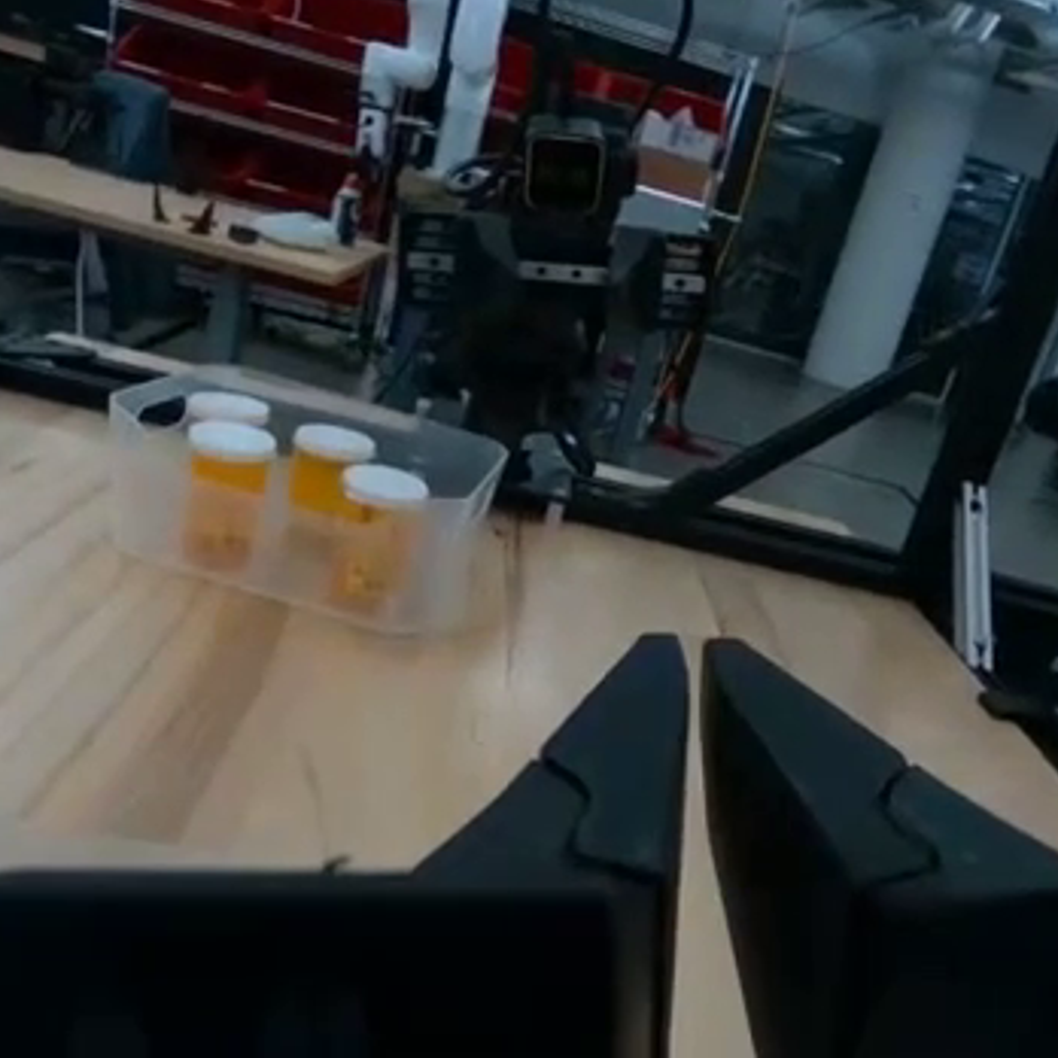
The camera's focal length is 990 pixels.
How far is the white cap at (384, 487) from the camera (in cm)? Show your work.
Actual span ~ 4.5 cm
Edge pixels: (345, 487), (427, 487)
Span in the image = 427 - 345 = 82 px
Depth = focal length * actual span / span in the image = 990 * 4.5 / 82 = 54.3 cm
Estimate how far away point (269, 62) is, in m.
4.067
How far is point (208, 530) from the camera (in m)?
0.530
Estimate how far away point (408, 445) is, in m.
0.669
